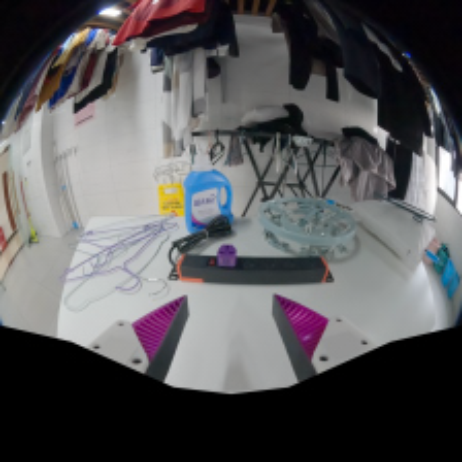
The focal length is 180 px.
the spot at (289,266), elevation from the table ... 3.9 cm
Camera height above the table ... 28.2 cm
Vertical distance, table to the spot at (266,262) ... 3.9 cm
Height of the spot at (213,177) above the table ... 16.5 cm
